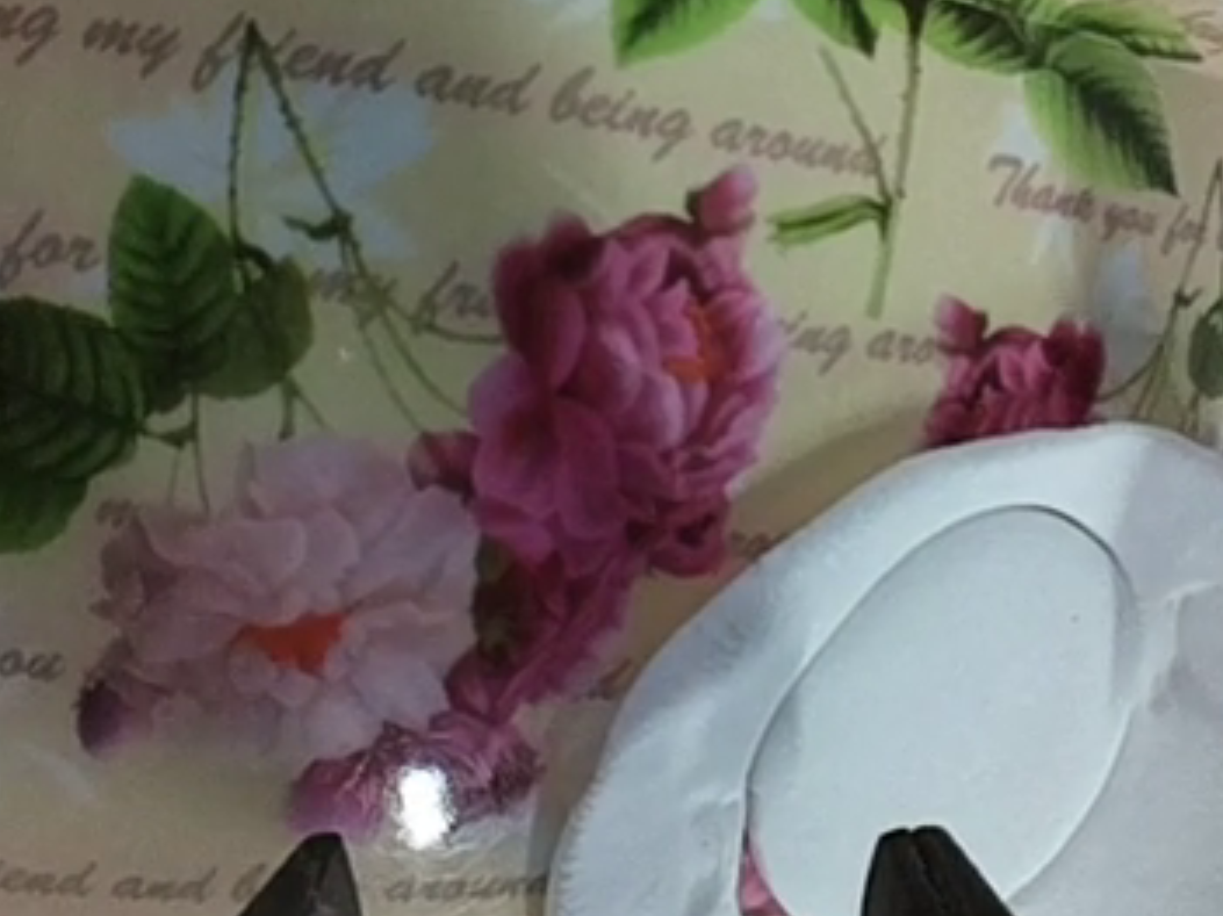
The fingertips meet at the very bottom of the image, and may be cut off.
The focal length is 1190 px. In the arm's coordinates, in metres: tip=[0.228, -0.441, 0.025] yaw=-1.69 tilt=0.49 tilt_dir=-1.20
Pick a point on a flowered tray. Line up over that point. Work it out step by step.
Flowered tray: pixel (256, 193)
Where the gripper would land: (582, 814)
Gap right in the image ≈ -0.023 m
Gap up in the image ≈ 0.059 m
Image right, in the arm's axes = (cos(yaw), sin(yaw)) = (cos(-1.69), sin(-1.69)) = (-0.119, -0.993)
Image up, in the arm's axes = (-sin(yaw), cos(yaw)) = (0.993, -0.119)
Move = gap right × image right + gap up × image up = -0.023 × (-0.119, -0.993) + 0.059 × (0.993, -0.119) = (0.061, 0.016) m
New position = tip + move = (0.228, -0.441) + (0.061, 0.016) = (0.289, -0.425) m
Length of the move = √(0.061² + 0.016²) = 0.063 m
Lined up already (within 0.02 m)? 0.063 ≥ 0.02, so no
